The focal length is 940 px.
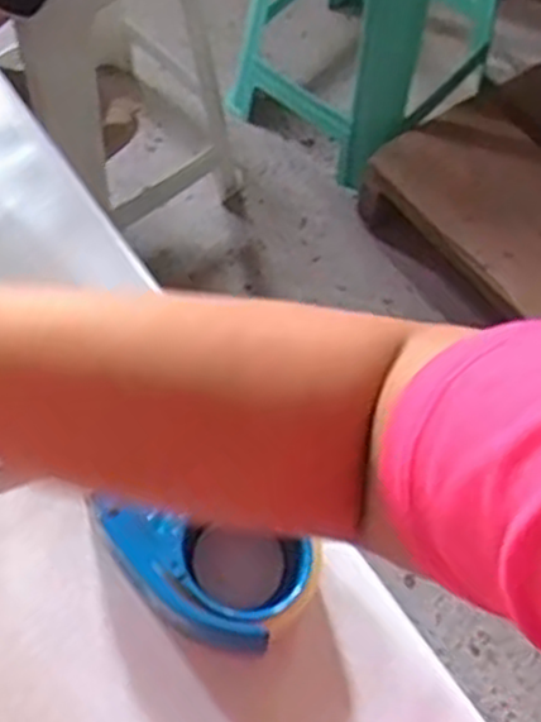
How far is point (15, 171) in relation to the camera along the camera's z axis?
0.73 m

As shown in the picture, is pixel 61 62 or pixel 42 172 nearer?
pixel 42 172

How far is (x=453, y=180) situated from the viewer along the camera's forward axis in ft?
4.85

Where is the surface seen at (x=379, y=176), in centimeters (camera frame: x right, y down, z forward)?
(17.7, -30.0, 153.2)

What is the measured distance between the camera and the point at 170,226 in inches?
65.01

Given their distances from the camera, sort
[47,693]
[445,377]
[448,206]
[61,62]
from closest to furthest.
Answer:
[445,377] < [47,693] < [61,62] < [448,206]

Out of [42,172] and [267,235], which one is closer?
[42,172]

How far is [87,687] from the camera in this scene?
0.57 m

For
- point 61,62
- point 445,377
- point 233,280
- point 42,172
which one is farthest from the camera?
point 233,280

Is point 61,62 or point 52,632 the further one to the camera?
point 61,62

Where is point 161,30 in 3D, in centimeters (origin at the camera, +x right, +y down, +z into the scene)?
(-19.4, -58.6, 164.6)

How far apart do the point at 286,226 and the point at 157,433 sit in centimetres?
135.5

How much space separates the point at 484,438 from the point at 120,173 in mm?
1472

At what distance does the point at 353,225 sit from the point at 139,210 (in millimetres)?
380

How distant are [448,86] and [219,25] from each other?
1.492 ft

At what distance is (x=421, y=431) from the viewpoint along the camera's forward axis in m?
0.30

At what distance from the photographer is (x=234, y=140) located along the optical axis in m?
1.70

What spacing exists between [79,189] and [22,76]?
603 mm

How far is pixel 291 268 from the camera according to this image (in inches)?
64.74

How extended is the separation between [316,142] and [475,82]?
0.32 metres

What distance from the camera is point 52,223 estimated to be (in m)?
0.72

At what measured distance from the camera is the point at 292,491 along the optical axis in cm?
34.7

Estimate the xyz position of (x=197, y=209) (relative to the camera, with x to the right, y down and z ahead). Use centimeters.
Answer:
(-12.8, -26.7, 164.4)
